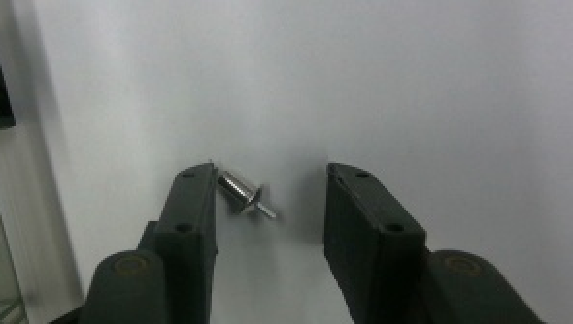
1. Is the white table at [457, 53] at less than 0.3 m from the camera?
Yes.
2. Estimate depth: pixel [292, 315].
0.114 m, roughly.
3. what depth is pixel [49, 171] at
About 0.101 m from the camera.
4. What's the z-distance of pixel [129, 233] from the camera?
Around 0.106 m.
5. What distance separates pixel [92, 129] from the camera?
Its depth is about 0.102 m.
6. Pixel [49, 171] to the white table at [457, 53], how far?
It comes to 0.109 m.
